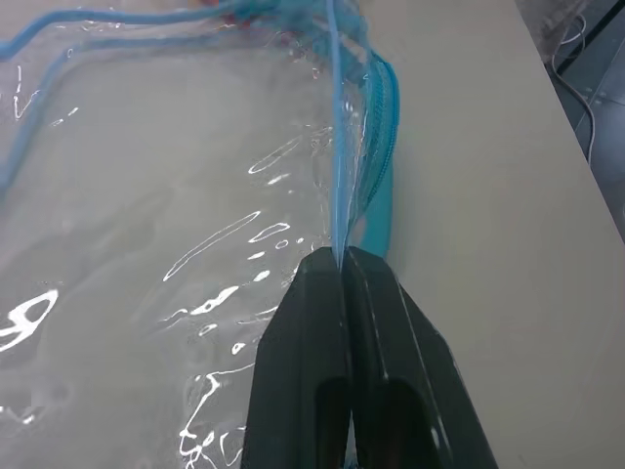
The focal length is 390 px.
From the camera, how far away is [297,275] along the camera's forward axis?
0.257 feet

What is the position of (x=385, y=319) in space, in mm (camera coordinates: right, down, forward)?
(12, 14, 65)

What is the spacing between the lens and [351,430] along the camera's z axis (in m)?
0.065

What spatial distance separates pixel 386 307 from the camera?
0.068 meters

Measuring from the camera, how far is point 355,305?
0.071 m

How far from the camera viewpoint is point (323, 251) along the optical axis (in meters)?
0.087

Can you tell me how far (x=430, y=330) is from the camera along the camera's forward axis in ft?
0.215

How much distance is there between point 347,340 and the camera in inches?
2.49

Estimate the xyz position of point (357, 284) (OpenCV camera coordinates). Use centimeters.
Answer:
(0.9, 0.9, 7.4)

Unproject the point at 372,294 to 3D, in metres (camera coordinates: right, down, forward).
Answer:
(0.011, 0.011, 0.070)

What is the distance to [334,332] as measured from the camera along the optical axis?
2.50 inches

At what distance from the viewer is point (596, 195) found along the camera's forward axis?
0.180 metres
